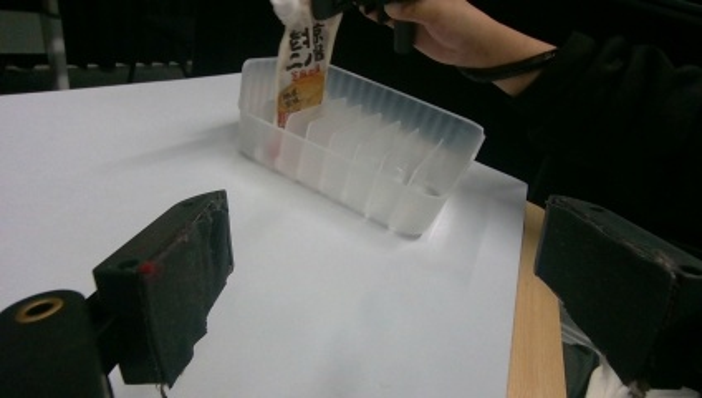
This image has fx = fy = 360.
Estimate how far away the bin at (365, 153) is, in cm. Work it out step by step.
Physical size ≈ 24.6 cm
Edge pixels: (241, 94), (456, 187)
Size in pixels = √((456 - 241)² + (187 - 94)²) = 234 px
Depth = focal length × physical size / size in pixels = 360 × 24.6 / 234 = 37.8 cm
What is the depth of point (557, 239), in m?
0.090
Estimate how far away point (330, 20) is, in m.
0.350
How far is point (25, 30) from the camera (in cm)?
134.7
